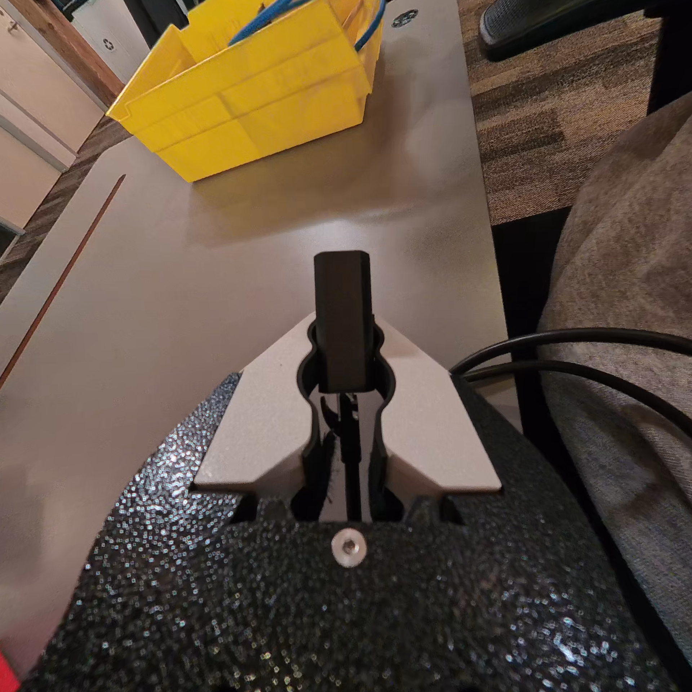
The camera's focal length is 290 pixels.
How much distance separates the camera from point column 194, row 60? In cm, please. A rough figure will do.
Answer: 44
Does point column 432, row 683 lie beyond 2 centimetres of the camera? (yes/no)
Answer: yes
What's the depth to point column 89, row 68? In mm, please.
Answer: 2453
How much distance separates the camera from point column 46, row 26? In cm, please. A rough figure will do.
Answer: 224
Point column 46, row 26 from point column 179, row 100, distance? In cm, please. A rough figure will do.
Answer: 363
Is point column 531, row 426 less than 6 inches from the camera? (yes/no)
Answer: no
